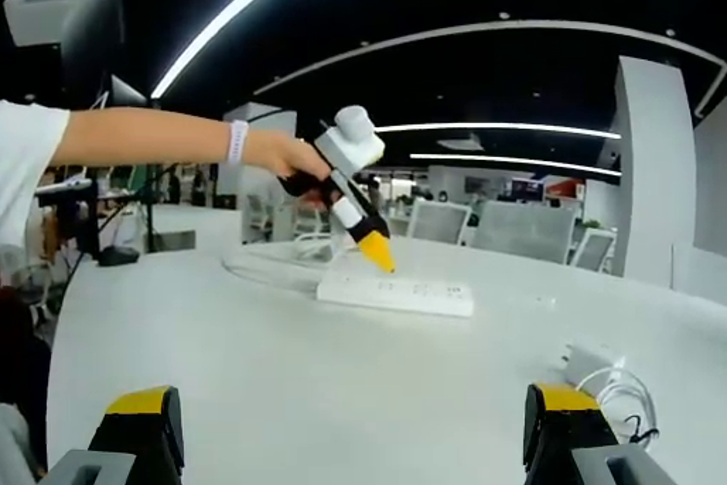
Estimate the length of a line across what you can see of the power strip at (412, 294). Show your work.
True size ≈ 20.6 cm
Edge pixels: (319, 285), (472, 301)
Size in pixels = sqrt((472 - 319)^2 + (301 - 285)^2) = 154 px
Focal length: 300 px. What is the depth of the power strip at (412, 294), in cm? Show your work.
Distance from the camera = focal length * true size / size in pixels = 300 * 20.6 / 154 = 40.1 cm
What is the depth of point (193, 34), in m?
2.221
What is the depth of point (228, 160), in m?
0.310
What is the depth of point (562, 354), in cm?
25.6
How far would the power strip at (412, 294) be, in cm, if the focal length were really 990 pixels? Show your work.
Distance from the camera = focal length * true size / size in pixels = 990 * 20.6 / 154 = 132.4 cm
